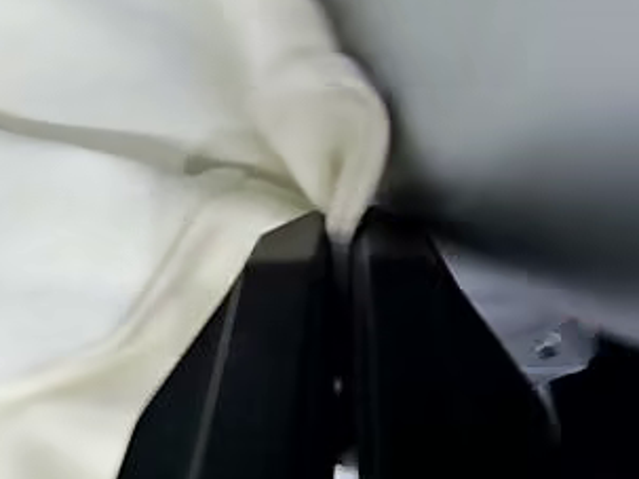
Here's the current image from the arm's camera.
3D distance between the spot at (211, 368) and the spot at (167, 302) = 5.2cm
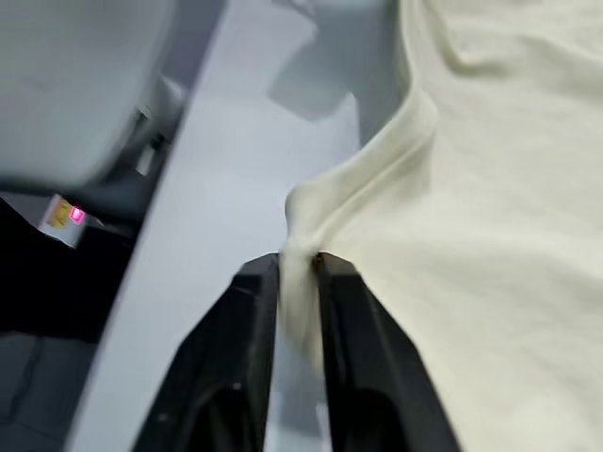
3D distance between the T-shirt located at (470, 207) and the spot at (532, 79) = 9.0cm
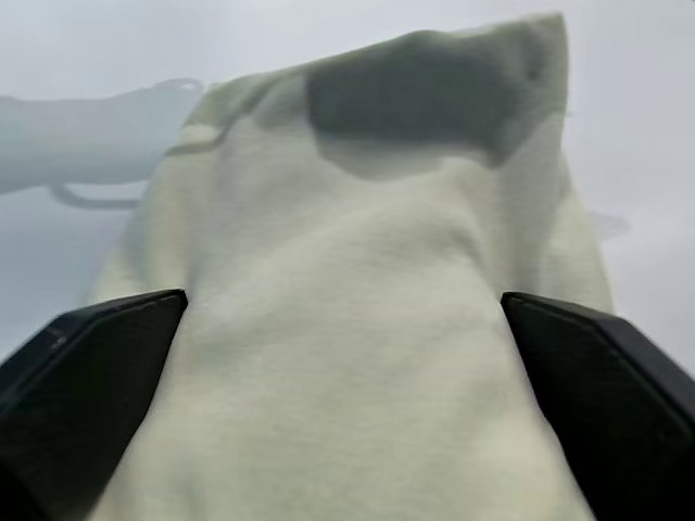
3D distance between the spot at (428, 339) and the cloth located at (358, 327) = 1.6cm
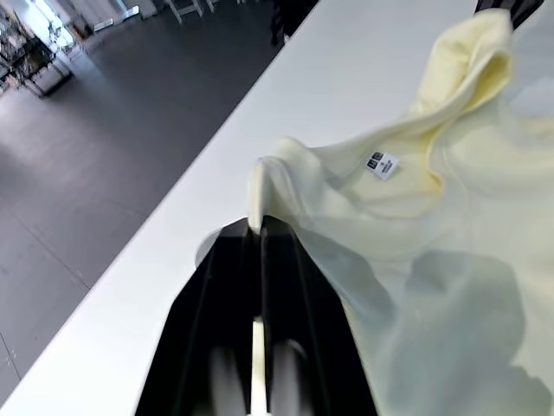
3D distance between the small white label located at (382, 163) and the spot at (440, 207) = 5.2cm
